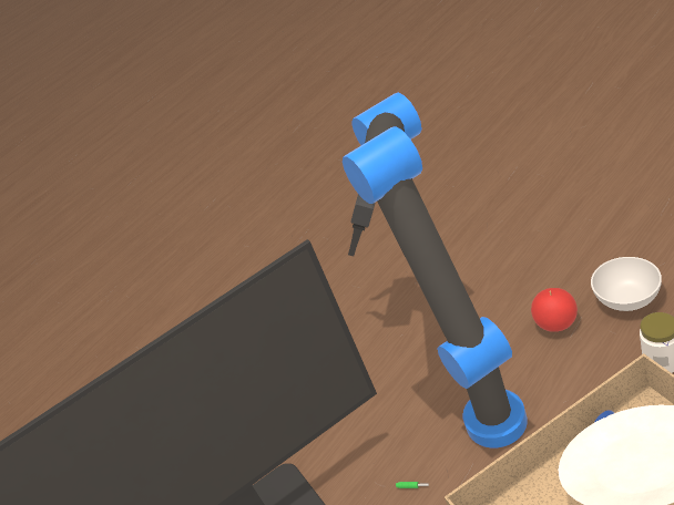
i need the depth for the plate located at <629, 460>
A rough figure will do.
Close to 1.2 m.
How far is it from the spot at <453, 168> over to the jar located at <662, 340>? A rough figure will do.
Straight line: 0.8 m.
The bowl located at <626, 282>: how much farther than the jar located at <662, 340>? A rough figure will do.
The bowl located at <626, 282> sits 0.2 m further back.
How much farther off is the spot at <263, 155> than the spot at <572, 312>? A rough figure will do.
Roughly 0.8 m.
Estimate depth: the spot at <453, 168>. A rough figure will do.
Looks like 2.0 m.
